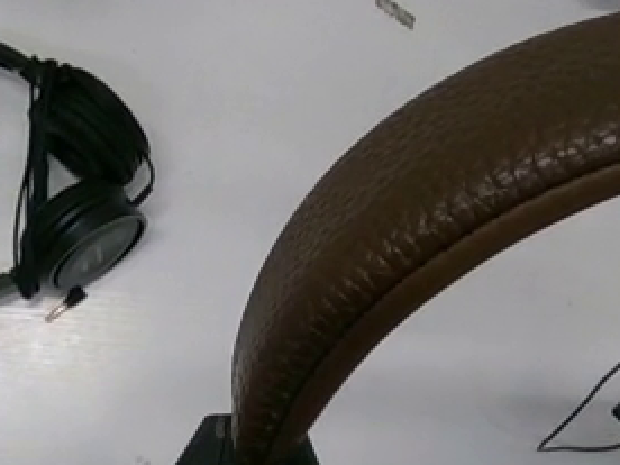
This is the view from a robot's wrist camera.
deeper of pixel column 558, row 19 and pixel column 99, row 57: Pixel column 558, row 19
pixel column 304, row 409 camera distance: 11.0cm
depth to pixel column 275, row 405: 10.9cm
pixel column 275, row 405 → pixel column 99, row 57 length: 47.8cm
